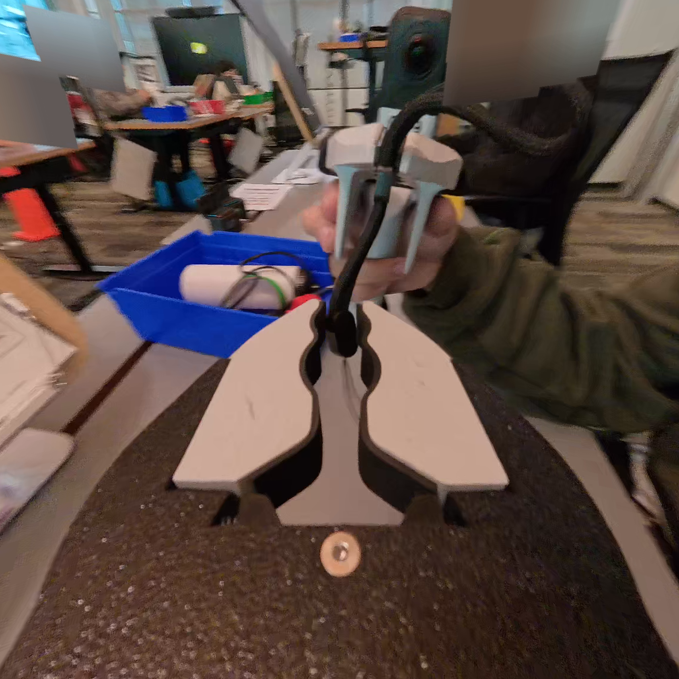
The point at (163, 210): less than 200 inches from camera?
Yes

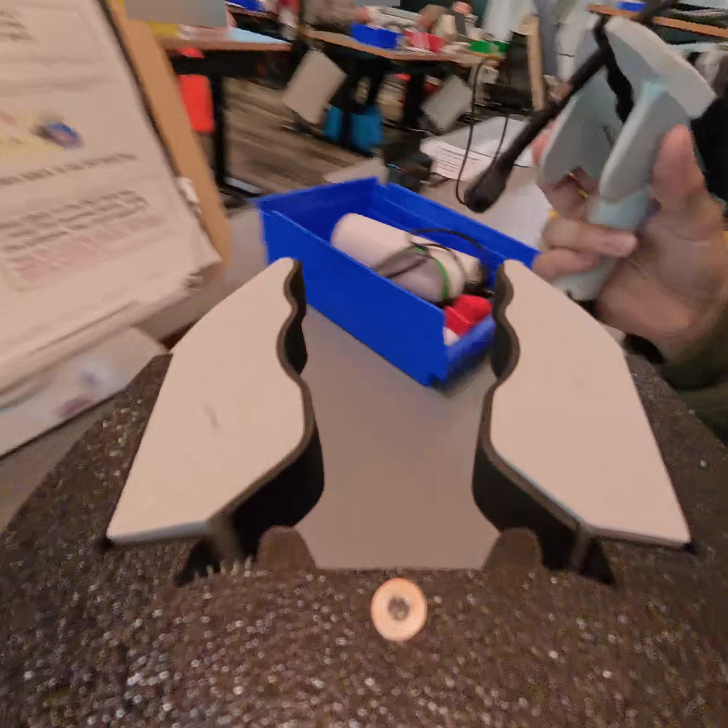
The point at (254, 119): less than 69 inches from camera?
No

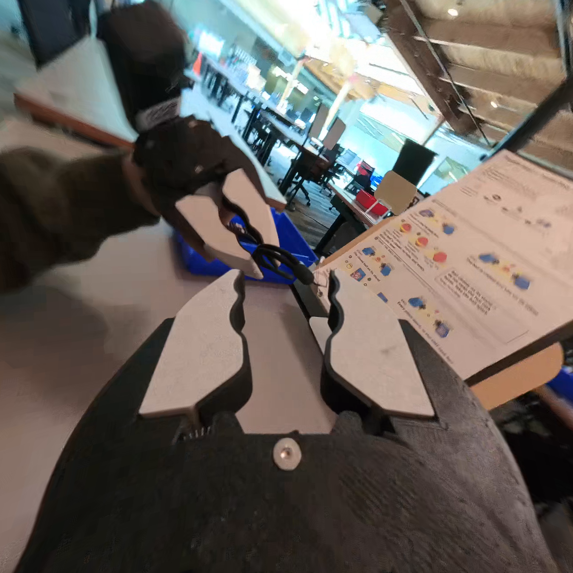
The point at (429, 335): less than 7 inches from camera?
No

